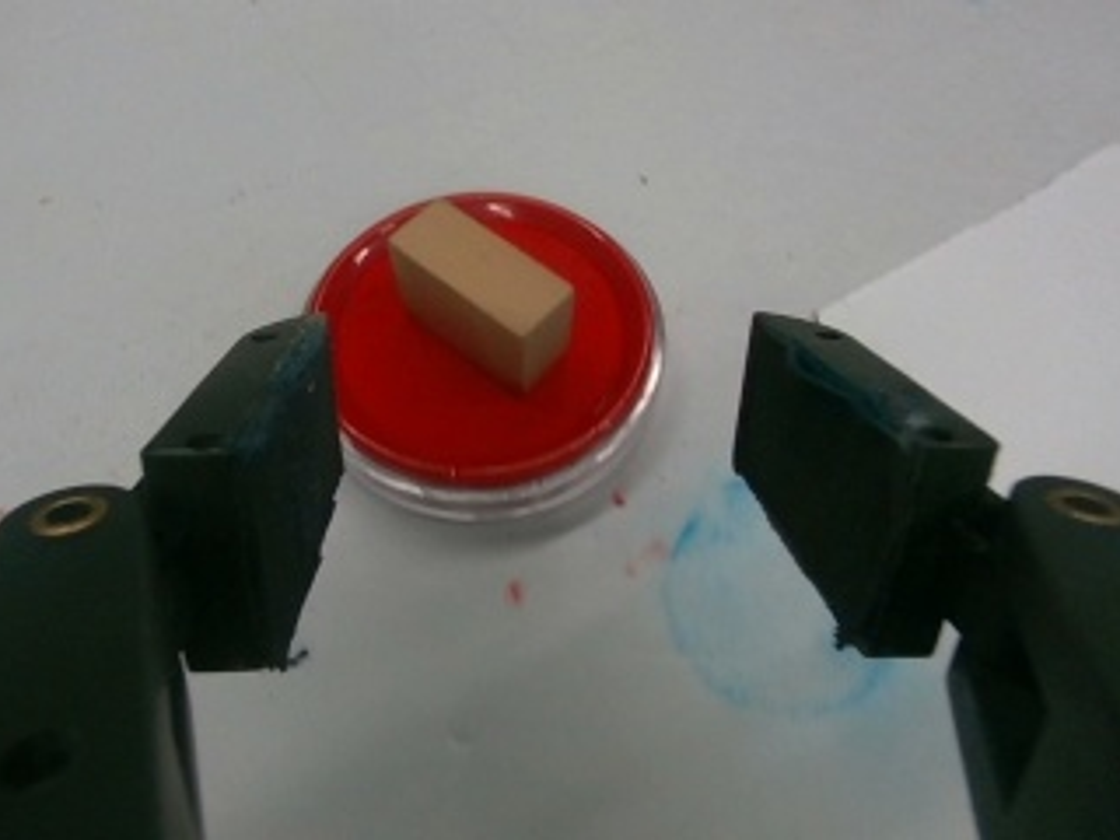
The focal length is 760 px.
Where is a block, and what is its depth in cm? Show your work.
Pixel: (481, 313)
Edge pixels: (394, 235), (562, 349)
Apparent size = sqrt((562 - 394)**2 + (349 - 235)**2) = 203 px
True size ~ 4.0 cm
Distance = focal length * true size / apparent size = 760 * 4.0 / 203 = 15.0 cm
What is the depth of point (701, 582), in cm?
15.2
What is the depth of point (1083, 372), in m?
0.171
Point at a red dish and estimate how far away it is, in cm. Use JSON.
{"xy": [491, 358], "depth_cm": 15.1}
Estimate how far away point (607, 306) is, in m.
0.168
